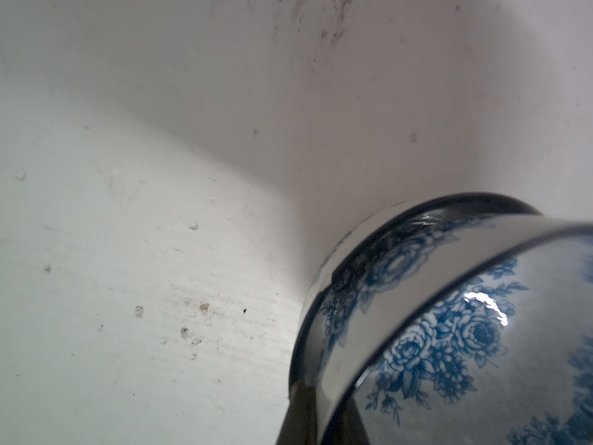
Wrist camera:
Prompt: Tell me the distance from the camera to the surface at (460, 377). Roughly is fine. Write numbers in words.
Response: thirteen centimetres

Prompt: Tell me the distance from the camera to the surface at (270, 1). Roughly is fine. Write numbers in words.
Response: twelve centimetres

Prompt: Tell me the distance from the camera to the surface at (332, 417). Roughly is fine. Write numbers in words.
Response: seven centimetres

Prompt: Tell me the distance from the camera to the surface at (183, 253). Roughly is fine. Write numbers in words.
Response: fourteen centimetres

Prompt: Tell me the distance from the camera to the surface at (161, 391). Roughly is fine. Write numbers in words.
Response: sixteen centimetres

